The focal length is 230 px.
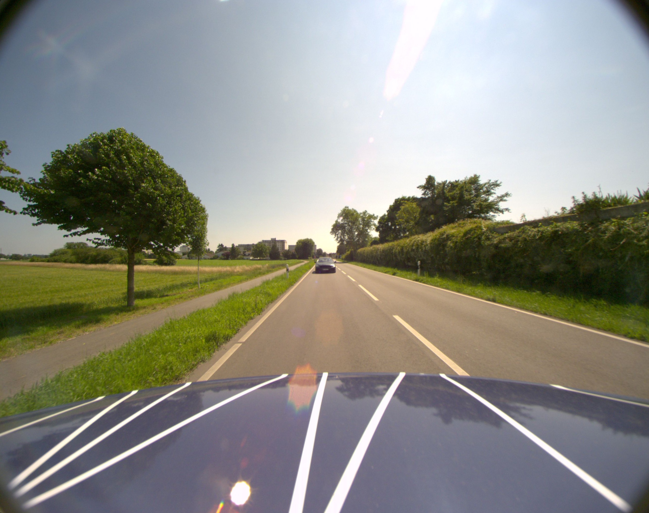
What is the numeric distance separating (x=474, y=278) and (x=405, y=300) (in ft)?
17.4

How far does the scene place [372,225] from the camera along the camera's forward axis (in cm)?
6233

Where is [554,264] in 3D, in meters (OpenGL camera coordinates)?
(7.23, -0.18, -7.19)

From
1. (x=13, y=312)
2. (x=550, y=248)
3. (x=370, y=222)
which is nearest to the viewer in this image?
(x=550, y=248)

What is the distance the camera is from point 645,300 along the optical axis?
507 cm

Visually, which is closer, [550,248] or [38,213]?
[550,248]

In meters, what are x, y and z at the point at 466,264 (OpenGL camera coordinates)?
(7.54, -0.29, -12.21)

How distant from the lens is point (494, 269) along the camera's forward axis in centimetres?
999

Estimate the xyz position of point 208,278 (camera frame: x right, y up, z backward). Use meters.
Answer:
(-11.93, -1.93, -23.22)

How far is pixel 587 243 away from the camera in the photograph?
20.5 feet

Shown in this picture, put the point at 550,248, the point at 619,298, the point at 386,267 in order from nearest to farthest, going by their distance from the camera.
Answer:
the point at 619,298 < the point at 550,248 < the point at 386,267

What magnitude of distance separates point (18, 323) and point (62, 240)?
12.4 feet

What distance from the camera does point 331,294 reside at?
9.84 m

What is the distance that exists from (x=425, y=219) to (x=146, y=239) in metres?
24.3

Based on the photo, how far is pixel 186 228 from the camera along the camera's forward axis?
470 inches

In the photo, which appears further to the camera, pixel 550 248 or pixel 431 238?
pixel 431 238

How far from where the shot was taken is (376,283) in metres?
13.5

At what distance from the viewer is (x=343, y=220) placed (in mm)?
62997

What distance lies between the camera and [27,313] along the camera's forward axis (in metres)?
9.86

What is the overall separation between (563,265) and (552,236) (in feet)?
3.14

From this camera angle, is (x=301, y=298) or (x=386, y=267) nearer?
(x=301, y=298)

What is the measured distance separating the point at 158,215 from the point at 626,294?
1563cm

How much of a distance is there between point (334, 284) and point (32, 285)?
99.5ft
